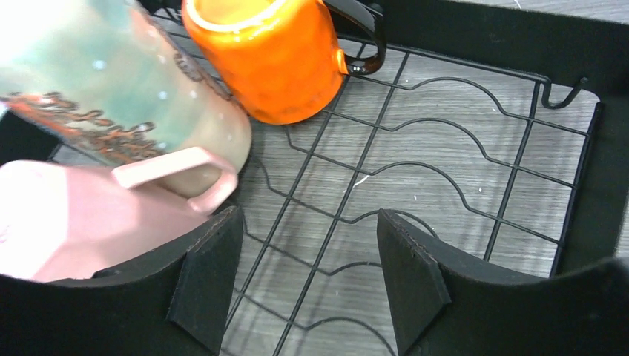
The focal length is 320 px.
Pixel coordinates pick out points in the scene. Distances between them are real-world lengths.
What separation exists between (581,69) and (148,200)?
0.259 m

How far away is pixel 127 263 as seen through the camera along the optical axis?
0.285ft

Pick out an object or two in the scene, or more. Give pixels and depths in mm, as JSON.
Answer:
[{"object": "orange mug", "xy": [274, 56], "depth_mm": 180}, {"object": "patterned beige mug", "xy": [125, 82], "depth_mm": 150}, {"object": "pink mug", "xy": [67, 222], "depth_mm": 123}]

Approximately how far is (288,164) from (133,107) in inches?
4.96

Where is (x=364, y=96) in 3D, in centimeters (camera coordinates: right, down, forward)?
(4.1, -6.9, 26.5)

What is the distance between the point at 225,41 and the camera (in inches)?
6.73

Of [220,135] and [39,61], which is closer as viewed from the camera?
[39,61]

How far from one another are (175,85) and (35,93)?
0.195ft

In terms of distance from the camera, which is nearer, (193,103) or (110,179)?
(110,179)

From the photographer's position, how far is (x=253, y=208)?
0.253 meters

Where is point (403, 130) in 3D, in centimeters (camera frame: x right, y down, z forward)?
(6.9, -3.8, 24.5)

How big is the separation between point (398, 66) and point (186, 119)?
0.161 meters

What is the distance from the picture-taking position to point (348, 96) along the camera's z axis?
0.881 feet

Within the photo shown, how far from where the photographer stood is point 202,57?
0.297 meters

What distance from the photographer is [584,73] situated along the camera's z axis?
0.193m

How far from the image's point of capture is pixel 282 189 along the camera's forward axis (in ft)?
0.831

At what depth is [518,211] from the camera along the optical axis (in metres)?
0.206

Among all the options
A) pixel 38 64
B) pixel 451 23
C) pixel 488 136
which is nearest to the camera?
pixel 38 64
